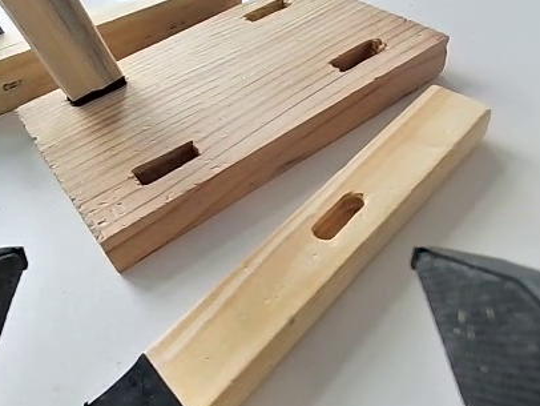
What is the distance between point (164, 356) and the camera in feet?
0.454

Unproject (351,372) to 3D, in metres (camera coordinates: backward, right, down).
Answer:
(-0.151, 0.031, 0.064)

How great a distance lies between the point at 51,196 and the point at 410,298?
19.4cm

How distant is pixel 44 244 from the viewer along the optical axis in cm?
19.9

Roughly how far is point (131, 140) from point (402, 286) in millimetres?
150

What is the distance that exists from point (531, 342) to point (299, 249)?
108mm

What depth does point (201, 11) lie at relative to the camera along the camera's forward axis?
1.025ft

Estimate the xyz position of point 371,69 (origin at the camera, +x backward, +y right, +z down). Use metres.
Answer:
(-0.232, 0.055, -0.072)

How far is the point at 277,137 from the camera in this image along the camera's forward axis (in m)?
0.203

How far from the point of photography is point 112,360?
0.158 m

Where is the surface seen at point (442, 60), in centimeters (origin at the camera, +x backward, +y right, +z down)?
(-25.7, 10.1, -8.3)

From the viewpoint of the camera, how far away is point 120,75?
0.239 m

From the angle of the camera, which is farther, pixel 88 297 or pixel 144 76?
pixel 144 76

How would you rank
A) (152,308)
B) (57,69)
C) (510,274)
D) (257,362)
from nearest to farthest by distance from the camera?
(510,274), (257,362), (152,308), (57,69)

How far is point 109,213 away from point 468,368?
0.499 ft

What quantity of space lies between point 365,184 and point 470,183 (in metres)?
0.060

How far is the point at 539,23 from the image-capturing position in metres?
0.293

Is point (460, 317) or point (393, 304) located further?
point (393, 304)

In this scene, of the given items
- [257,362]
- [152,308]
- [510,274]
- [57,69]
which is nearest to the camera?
[510,274]

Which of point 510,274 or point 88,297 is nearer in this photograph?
point 510,274

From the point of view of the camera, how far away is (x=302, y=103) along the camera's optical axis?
0.219 metres

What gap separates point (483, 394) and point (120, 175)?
0.171 meters

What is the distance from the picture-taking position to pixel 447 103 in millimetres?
216
